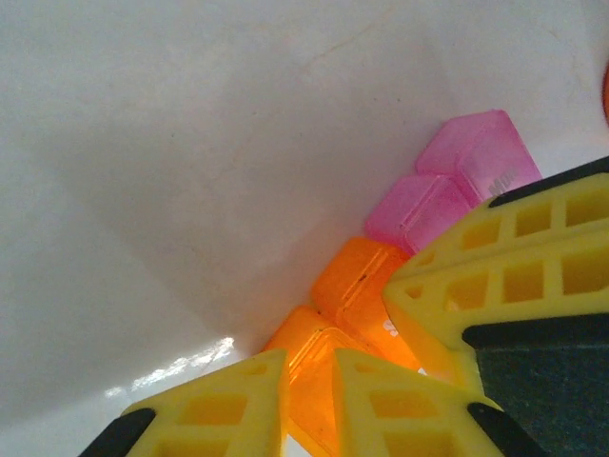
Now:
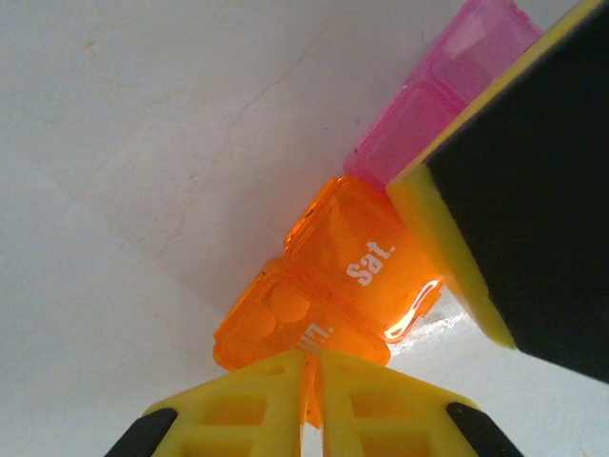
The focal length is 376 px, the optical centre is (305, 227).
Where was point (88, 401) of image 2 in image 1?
[103, 336]
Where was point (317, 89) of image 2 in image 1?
[375, 61]
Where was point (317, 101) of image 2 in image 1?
[373, 71]
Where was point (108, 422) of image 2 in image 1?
[121, 360]
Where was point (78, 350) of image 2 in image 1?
[101, 278]
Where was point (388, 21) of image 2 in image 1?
[434, 20]
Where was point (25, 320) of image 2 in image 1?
[40, 235]
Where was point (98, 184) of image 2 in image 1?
[159, 95]
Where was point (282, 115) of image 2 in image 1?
[344, 75]
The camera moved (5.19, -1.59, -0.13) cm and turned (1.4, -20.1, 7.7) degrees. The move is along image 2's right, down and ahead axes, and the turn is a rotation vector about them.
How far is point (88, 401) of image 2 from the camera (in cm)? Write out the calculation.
In image 1: (103, 336)
Lens distortion: small
Corrected for the turn = (103, 336) rotated by (-1.4, 20.1, -7.7) degrees = (265, 349)
Shift in x = 265 − 88 = 177 px
Pixels from centre = 265 − 305 = -40 px
Depth = (focal length × move right − pixels from centre × move ahead) / shift = (376 × 5.19 − (-40) × (-0.13)) / 177 = (1951.44 − 5.2) / 177 = 1946.24 / 177 = 11.0 cm
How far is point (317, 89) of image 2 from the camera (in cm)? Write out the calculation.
In image 1: (375, 61)
Lens distortion: small
Corrected for the turn = (375, 61) rotated by (-1.4, 20.1, -7.7) degrees = (499, 33)
Shift in x = 499 − 317 = 182 px
Pixels from centre = 499 − 305 = 194 px
Depth = (focal length × move right − pixels from centre × move ahead) / shift = (376 × 5.19 − 194 × (-0.13)) / 182 = (1951.44 − (-25.22)) / 182 = 1976.66 / 182 = 10.9 cm
